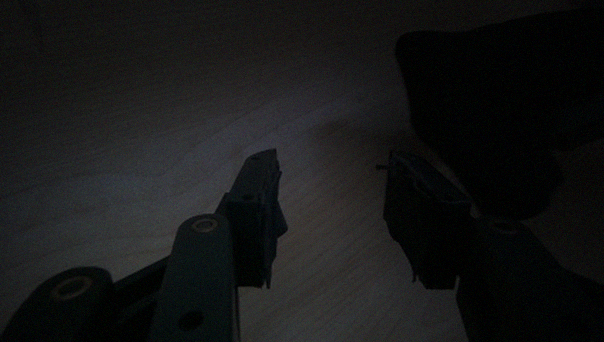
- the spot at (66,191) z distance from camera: 12 centimetres
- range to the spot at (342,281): 14 centimetres
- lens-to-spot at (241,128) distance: 14 centimetres
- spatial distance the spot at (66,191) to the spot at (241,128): 7 centimetres
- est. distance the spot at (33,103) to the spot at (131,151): 4 centimetres
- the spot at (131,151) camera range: 13 centimetres
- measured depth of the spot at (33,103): 12 centimetres
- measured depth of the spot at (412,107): 12 centimetres
